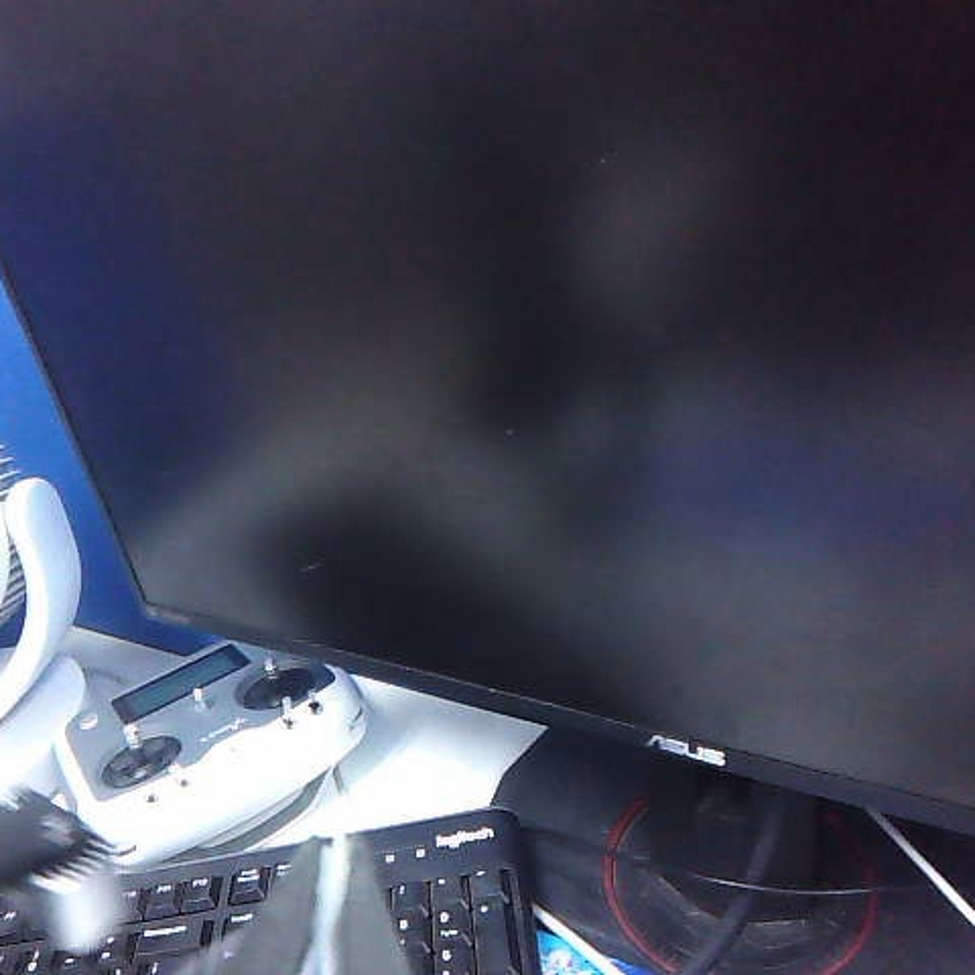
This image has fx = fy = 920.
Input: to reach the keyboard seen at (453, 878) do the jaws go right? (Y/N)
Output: Y.
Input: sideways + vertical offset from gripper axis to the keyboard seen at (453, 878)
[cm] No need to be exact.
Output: 2cm to the right, 32cm down.
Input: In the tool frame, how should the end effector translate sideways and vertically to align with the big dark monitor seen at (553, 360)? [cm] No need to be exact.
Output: 5cm to the right, 4cm down.
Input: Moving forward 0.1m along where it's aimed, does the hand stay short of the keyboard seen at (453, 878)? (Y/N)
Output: Y.
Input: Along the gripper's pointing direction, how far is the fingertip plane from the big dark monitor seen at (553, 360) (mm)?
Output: 206mm.
